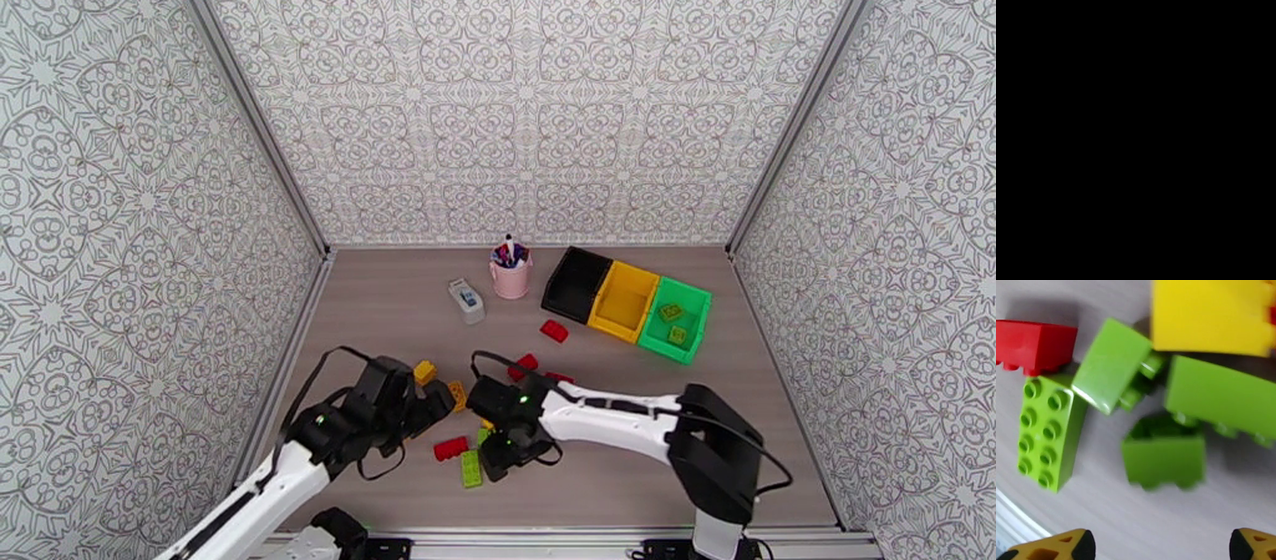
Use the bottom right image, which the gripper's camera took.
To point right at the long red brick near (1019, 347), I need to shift 2.6 inches to the left and 3.2 inches up.
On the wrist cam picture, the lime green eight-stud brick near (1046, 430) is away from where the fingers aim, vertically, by 1.5 inches up.
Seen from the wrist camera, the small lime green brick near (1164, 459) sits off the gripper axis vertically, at 1.4 inches up.
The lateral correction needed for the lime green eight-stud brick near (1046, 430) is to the left.
